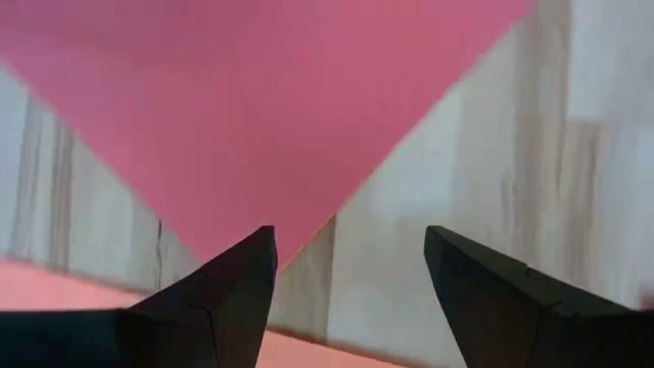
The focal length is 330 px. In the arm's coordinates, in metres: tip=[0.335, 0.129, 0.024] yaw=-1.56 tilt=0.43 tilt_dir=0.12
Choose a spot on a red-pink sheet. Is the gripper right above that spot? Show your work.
Red-pink sheet: pixel (243, 101)
Going straight down, the gripper lands at: (355, 236)
Error right in the image ≈ -0.045 m
Error up in the image ≈ 0.055 m
Image right, in the arm's axes = (cos(yaw), sin(yaw)) = (cos(-1.56), sin(-1.56)) = (0.011, -1.000)
Image up, in the arm's axes = (-sin(yaw), cos(yaw)) = (1.000, 0.011)
Move = error right * image right + error up * image up = -0.045 * (0.011, -1.000) + 0.055 * (1.000, 0.011) = (0.055, 0.046) m
Goal = tip + move = (0.335, 0.129) + (0.055, 0.046) = (0.390, 0.175) m
Distance to move = sqrt(0.055^2 + 0.046^2) = 0.072 m
Lined up (within 0.02 m)? 0.072 >= 0.02, so no
